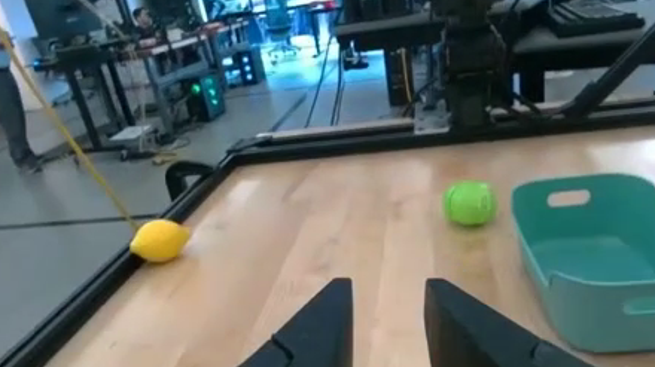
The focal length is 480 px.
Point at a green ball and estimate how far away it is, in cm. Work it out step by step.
Position in the image: (469, 202)
Edges: (442, 203), (494, 203)
Span in the image = 494 - 442 = 52 px
Real span: about 4.8 cm
Depth = focal length * real span / span in the image = 480 * 4.8 / 52 = 44.3 cm
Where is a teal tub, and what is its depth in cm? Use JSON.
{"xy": [627, 251], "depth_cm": 37.5}
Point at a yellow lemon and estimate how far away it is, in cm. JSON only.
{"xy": [160, 239], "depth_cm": 47.2}
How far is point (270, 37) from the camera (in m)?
4.833
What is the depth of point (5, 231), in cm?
284.7
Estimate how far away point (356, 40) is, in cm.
112.0
